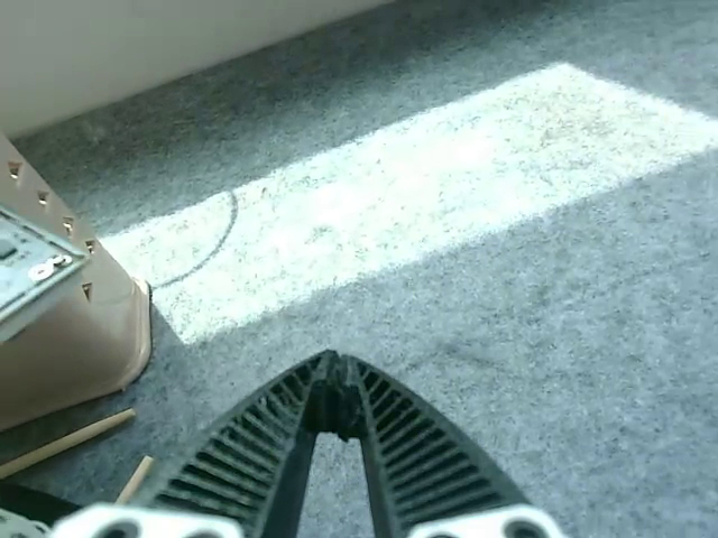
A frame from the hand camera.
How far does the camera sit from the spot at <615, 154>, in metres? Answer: Close to 0.28 metres.
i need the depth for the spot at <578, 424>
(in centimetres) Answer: Roughly 20 centimetres.
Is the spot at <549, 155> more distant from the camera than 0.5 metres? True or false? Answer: False
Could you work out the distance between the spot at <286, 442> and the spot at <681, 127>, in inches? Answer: It's about 11 inches.
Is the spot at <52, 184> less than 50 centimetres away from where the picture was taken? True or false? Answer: True
